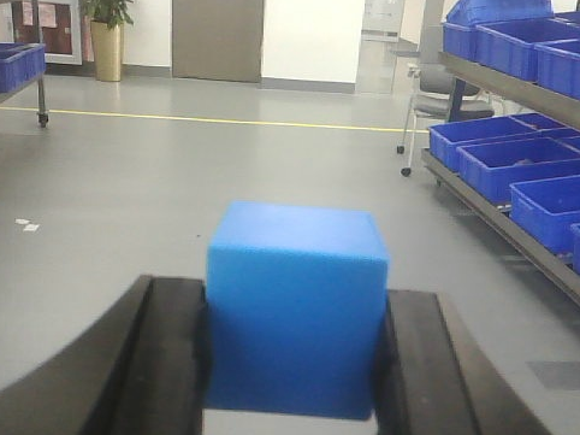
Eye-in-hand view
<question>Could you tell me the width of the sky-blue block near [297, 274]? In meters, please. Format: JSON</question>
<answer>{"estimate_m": 0.031}</answer>
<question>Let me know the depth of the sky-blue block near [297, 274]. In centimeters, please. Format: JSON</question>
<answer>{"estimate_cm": 10.3}</answer>
